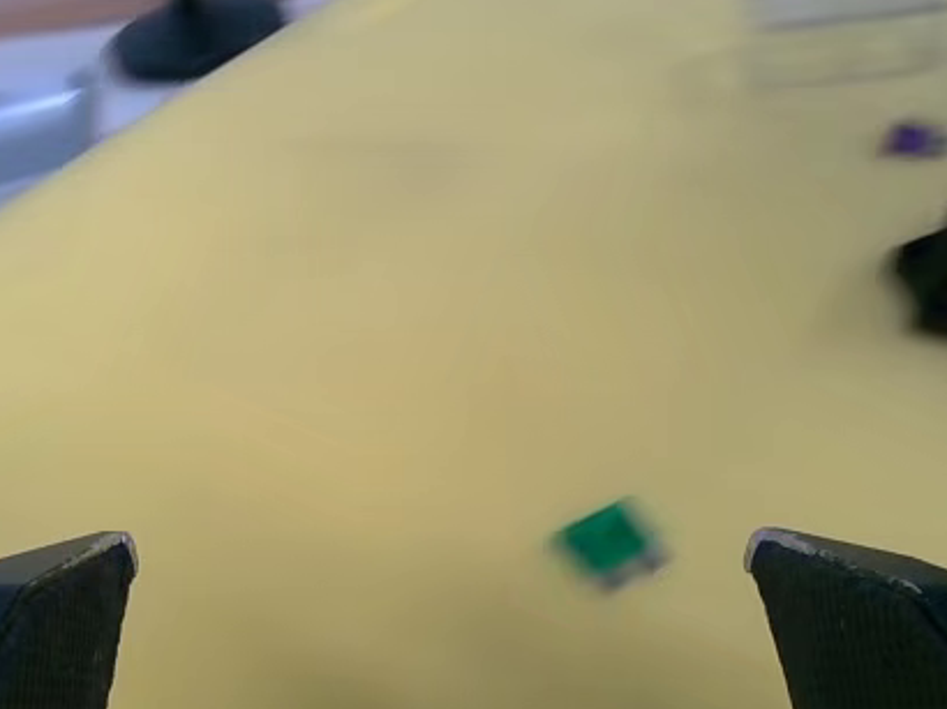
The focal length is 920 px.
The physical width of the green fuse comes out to 2.0 cm.
